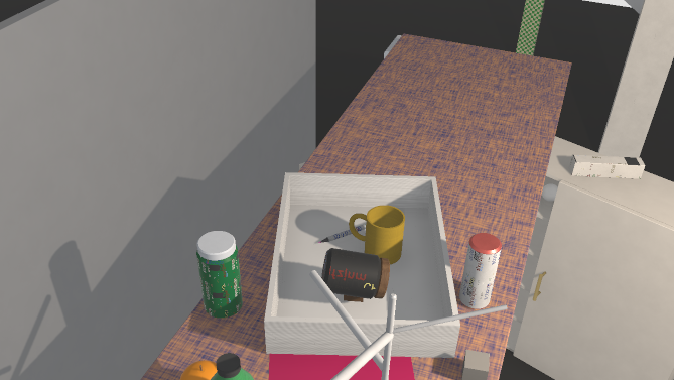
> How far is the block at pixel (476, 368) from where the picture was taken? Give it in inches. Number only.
39.7
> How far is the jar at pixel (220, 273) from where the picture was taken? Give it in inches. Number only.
42.0
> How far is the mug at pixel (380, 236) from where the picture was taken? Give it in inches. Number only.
47.4
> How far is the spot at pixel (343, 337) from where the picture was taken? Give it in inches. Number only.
41.2
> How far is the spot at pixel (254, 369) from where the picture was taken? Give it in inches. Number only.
41.2
